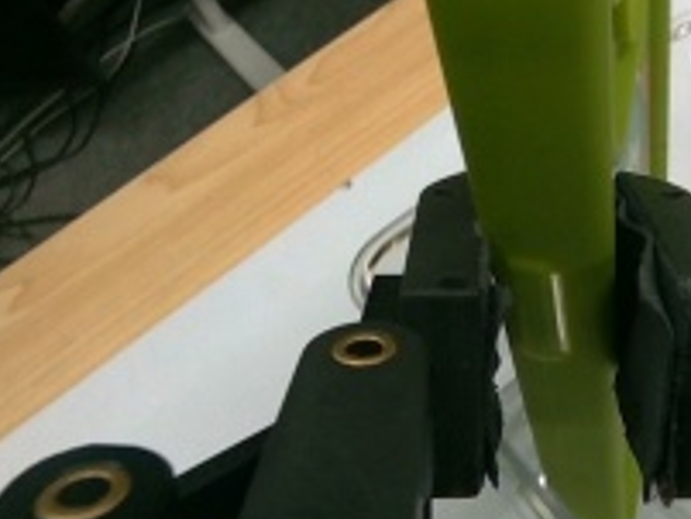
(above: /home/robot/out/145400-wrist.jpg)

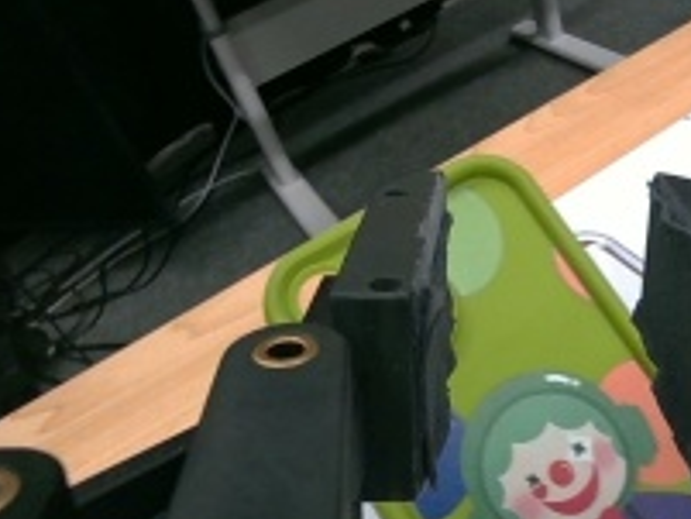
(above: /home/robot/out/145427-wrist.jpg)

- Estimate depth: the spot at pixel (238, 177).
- Around 187.1 centimetres
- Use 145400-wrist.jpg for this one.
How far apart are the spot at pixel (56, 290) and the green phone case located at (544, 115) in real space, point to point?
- Around 27.4 centimetres
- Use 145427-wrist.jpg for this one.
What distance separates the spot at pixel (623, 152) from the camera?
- Around 36.7 centimetres
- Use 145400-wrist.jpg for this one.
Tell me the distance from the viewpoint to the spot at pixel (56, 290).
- Around 31.5 centimetres
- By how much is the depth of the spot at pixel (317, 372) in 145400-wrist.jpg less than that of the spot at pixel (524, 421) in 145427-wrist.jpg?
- 9.4 centimetres
